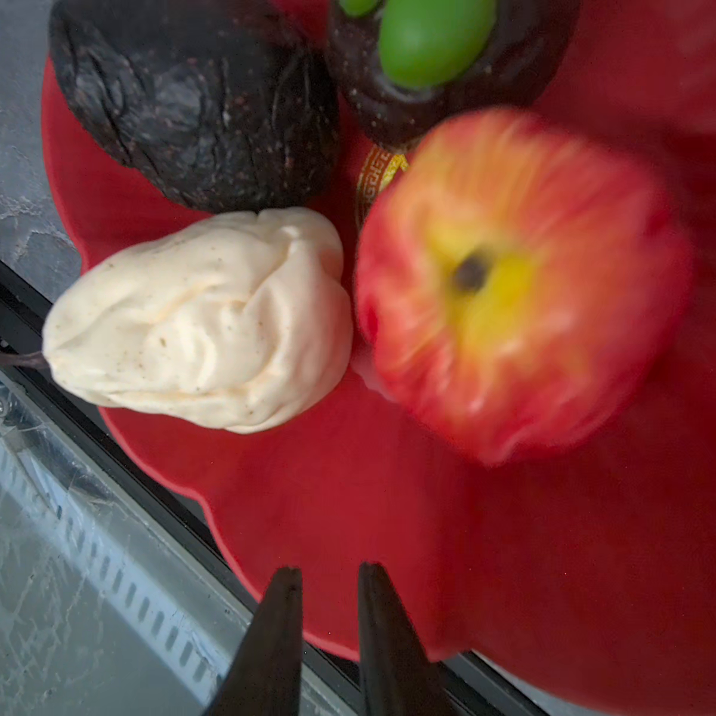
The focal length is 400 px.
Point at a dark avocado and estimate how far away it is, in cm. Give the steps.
Pixel: (198, 88)
Edges: (69, 106), (337, 106)
Size in the image = 337 − 69 = 268 px
Physical size ≈ 7.3 cm
Depth = focal length × physical size ÷ size in the image = 400 × 7.3 ÷ 268 = 10.9 cm
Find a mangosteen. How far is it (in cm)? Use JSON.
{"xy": [425, 61], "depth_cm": 8.6}
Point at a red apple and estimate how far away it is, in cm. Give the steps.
Pixel: (525, 262)
Edges: (388, 189), (644, 374)
Size in the image = √((644 − 388)² + (374 − 189)²) = 316 px
Physical size ≈ 5.7 cm
Depth = focal length × physical size ÷ size in the image = 400 × 5.7 ÷ 316 = 7.2 cm
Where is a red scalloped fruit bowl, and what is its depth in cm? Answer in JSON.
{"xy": [672, 570], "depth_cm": 9.4}
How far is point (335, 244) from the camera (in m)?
0.12
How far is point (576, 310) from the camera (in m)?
0.07
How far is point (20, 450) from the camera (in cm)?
24.5
